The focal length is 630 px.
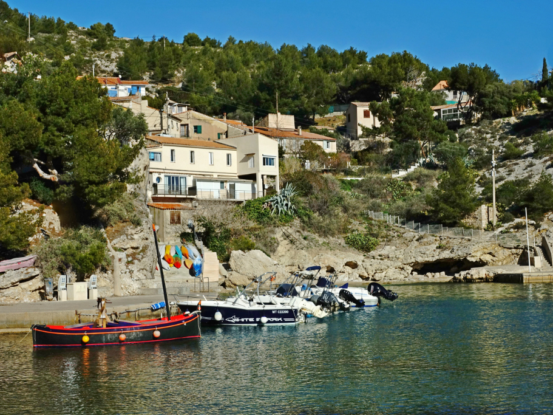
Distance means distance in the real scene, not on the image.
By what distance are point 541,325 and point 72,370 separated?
2107cm

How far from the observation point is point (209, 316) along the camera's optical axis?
32461 millimetres

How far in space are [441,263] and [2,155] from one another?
35.0m

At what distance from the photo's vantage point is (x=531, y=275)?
4818 centimetres

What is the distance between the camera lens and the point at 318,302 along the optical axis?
36.2 m

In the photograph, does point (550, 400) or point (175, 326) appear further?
point (175, 326)

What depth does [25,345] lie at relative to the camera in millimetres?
27053

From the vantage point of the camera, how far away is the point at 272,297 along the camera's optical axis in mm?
34819

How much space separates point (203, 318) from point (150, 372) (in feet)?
32.6

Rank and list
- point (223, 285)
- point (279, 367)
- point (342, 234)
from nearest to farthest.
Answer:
point (279, 367) < point (223, 285) < point (342, 234)

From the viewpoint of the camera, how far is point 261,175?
6018cm

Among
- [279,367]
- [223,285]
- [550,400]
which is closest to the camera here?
[550,400]

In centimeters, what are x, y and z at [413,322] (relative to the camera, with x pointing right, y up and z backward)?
(697, -583, -3209)

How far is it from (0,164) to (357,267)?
28161mm

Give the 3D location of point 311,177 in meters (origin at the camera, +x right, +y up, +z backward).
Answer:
(3.37, 2.89, -61.58)

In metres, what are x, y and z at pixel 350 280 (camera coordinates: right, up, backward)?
(5.87, -5.78, -50.17)

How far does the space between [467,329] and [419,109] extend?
51893 mm

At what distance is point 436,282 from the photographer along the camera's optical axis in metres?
50.8

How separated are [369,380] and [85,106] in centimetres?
2979

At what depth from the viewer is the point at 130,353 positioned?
83.7ft

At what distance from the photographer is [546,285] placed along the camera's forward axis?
1802 inches

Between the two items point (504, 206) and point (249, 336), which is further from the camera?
point (504, 206)

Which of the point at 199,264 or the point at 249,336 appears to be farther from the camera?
the point at 199,264
